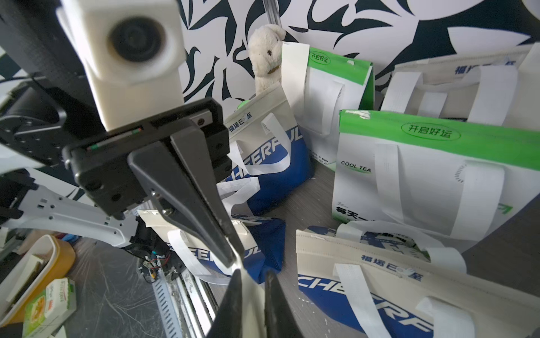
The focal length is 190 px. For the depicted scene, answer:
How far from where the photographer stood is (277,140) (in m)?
0.405

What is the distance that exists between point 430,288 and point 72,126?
0.345 metres

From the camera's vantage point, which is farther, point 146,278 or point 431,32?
point 146,278

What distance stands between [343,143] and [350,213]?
166 mm

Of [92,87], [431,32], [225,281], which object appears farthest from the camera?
[431,32]

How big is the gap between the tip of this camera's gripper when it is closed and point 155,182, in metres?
0.075

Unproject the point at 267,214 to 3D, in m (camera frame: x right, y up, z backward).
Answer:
(0.021, -0.111, -0.512)

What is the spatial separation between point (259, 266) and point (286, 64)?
39.6 centimetres

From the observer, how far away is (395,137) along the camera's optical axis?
9.01 inches

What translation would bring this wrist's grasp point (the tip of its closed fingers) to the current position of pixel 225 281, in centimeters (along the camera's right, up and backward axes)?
(-6.1, -13.3, -24.1)

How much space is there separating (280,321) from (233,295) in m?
0.021

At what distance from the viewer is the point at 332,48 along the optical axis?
627 millimetres

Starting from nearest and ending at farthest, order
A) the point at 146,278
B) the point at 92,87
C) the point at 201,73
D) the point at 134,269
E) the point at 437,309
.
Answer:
the point at 92,87 → the point at 437,309 → the point at 146,278 → the point at 134,269 → the point at 201,73

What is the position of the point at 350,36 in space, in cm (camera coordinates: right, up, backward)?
(26.5, 36.7, -55.5)

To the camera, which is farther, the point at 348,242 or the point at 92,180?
the point at 348,242

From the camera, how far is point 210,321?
44.2 centimetres

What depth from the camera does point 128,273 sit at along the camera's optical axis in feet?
1.911

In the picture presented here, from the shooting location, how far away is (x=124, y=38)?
0.229 feet

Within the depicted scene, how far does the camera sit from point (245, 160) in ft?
1.307

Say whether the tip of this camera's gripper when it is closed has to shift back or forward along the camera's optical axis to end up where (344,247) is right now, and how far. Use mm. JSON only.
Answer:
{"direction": "forward", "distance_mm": 103}

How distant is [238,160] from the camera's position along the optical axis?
0.371 metres

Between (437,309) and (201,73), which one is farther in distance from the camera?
(201,73)

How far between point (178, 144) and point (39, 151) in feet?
0.530

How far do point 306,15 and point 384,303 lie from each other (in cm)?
73.4

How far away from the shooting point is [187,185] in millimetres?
112

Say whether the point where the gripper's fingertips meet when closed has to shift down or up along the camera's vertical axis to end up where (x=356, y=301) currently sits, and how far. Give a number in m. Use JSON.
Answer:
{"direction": "down", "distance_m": 0.086}

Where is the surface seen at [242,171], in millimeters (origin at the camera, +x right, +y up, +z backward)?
(-38, -1, -402)
